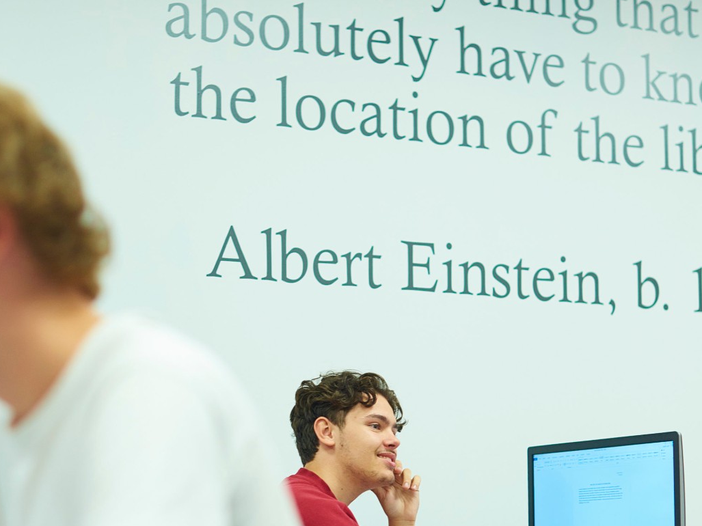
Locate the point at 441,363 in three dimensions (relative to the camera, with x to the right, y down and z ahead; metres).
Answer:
(0.30, 0.33, 4.20)

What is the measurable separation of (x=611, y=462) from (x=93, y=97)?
1.85m

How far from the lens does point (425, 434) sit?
4.12 m

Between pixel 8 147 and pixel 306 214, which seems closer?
pixel 8 147

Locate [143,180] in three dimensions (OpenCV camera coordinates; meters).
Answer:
(-0.63, -0.25, 3.82)

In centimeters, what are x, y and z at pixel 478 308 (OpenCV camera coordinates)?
(43, 15, 431)

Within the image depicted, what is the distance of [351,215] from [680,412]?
144 centimetres

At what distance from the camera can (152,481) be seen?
0.73 meters

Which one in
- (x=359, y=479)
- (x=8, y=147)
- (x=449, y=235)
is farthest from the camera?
(x=449, y=235)

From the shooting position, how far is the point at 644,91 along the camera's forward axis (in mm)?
4752

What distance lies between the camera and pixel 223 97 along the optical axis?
400cm

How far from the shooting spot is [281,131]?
409 centimetres

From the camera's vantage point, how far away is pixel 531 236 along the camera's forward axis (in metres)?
4.44

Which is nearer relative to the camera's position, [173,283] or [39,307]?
[39,307]

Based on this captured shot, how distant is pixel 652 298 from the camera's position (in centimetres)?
461

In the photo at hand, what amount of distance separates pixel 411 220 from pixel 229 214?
0.65 metres

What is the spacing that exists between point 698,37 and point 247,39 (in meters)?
1.86

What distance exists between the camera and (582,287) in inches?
177

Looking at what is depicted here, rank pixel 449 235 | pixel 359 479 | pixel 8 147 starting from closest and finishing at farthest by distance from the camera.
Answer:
pixel 8 147
pixel 359 479
pixel 449 235

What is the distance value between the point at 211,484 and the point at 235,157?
3.28 m

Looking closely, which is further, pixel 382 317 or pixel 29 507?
pixel 382 317

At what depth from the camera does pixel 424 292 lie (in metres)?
4.21

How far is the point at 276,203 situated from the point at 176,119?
0.42 meters
